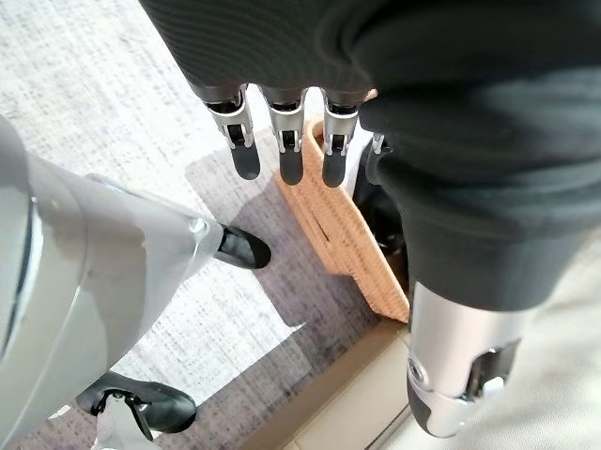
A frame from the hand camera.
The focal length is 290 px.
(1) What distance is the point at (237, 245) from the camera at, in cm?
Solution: Somewhere near 57.2 centimeters.
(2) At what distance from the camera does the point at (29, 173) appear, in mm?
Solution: It's about 124 millimeters away.
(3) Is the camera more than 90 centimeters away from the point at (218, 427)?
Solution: Nope.
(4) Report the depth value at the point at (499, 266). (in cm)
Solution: 6.1 centimeters or so.
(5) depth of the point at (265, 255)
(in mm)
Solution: The point at (265, 255) sits about 618 millimeters away.
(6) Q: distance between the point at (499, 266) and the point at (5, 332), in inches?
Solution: approx 6.6 inches
